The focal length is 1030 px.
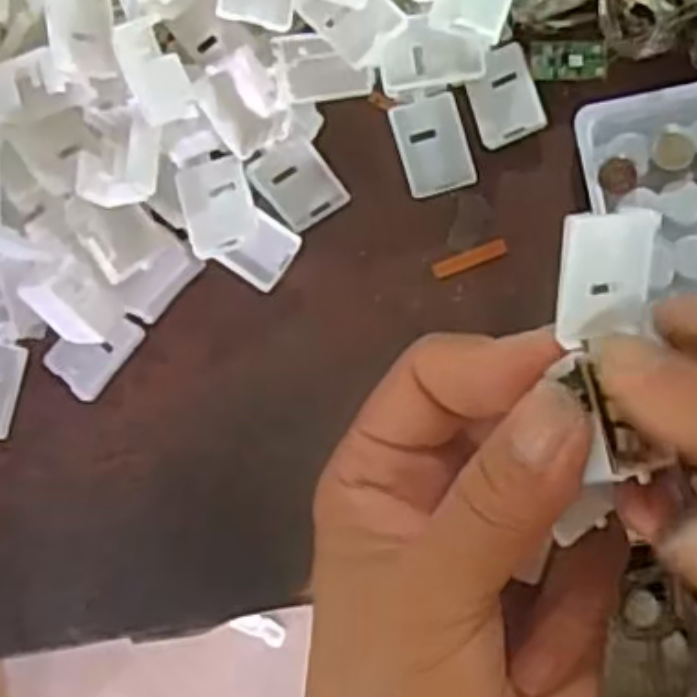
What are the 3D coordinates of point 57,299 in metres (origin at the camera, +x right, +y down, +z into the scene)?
(-0.079, -0.014, 0.293)

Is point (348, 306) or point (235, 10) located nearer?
point (235, 10)

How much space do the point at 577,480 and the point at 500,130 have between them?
0.409 feet

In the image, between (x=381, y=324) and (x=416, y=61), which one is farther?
(x=381, y=324)

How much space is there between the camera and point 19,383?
1.035 ft

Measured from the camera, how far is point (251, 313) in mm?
307

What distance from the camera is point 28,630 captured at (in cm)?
31.9

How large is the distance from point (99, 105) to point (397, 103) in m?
0.082

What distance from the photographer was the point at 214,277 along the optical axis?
310mm

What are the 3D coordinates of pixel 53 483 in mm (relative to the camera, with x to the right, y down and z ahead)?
(-87, 40, 320)

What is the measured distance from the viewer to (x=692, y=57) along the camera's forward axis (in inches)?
10.92

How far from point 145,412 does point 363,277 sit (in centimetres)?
7.6

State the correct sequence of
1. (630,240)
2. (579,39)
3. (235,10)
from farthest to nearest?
(579,39) > (235,10) > (630,240)

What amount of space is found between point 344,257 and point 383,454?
8.2cm

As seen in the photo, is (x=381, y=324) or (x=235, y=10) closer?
(x=235, y=10)

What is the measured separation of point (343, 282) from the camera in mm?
304

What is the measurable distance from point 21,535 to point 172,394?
62 millimetres

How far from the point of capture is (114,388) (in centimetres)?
31.7

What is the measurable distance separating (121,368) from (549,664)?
15.6 cm

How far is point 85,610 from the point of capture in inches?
12.43

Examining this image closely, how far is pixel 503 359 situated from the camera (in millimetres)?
214

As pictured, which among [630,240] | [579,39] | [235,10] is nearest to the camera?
[630,240]

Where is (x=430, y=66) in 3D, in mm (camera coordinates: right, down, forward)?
(22, -75, 268)
